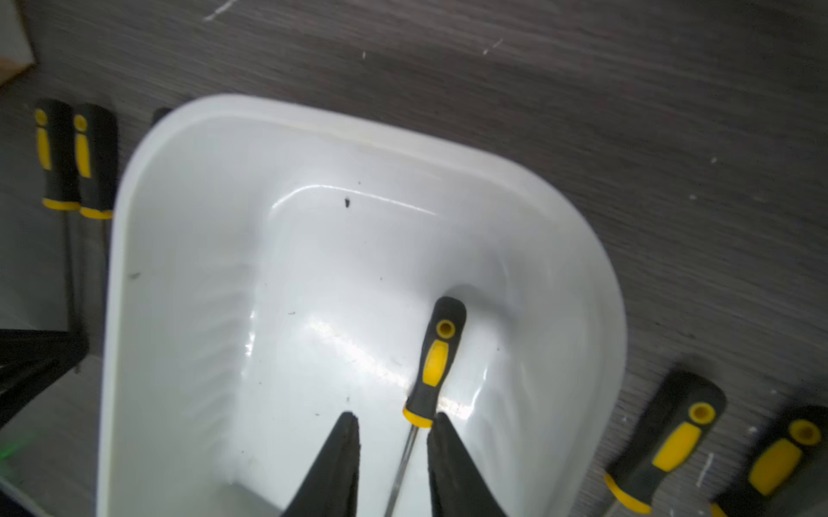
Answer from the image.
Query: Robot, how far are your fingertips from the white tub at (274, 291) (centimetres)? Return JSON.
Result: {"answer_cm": 10.3}
